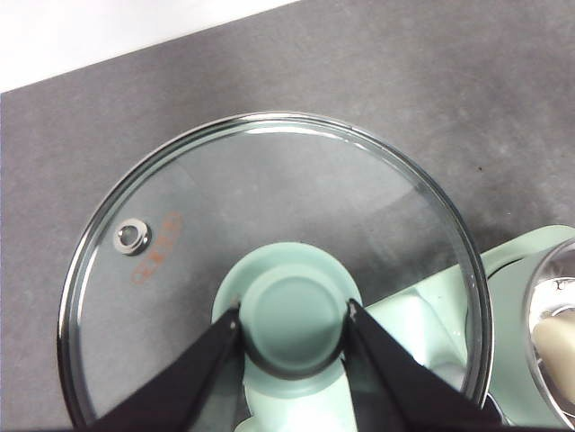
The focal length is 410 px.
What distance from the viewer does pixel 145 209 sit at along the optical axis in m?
0.151

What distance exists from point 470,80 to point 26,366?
567 mm

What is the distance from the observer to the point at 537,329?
0.311m

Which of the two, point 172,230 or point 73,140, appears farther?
point 73,140

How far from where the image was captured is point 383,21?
52.5 cm

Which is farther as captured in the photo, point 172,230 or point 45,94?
point 45,94

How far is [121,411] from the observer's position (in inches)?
2.81

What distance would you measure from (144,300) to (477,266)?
128 millimetres

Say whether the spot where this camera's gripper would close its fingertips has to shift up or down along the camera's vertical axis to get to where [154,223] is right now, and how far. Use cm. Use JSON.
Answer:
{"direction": "up", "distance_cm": 2.7}

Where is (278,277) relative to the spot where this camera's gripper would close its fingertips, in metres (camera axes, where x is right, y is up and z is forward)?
(-0.005, 0.013, -0.015)

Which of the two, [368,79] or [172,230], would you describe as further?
[368,79]

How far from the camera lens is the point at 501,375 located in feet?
1.005

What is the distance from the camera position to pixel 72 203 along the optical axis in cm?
42.9

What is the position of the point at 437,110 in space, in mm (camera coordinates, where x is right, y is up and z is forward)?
(169, 126, 485)

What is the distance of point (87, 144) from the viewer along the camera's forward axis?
0.449 m

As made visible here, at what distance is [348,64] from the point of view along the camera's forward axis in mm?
502

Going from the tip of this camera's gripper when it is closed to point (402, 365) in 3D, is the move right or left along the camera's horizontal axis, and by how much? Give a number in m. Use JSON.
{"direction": "right", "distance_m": 0.021}

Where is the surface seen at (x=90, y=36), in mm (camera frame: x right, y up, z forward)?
(-237, 209, 476)

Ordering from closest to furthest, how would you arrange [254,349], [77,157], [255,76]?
[254,349], [77,157], [255,76]

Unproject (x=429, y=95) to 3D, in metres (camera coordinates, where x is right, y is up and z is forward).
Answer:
(0.161, 0.144, 0.491)

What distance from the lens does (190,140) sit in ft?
0.508

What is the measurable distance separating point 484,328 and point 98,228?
0.478 feet

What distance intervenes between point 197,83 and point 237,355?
43.4cm

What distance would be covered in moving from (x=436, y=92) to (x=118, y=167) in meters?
0.377

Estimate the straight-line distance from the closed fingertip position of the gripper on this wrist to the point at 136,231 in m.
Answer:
0.068

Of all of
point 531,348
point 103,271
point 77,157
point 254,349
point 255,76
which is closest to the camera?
point 254,349

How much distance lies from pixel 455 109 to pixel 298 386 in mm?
457
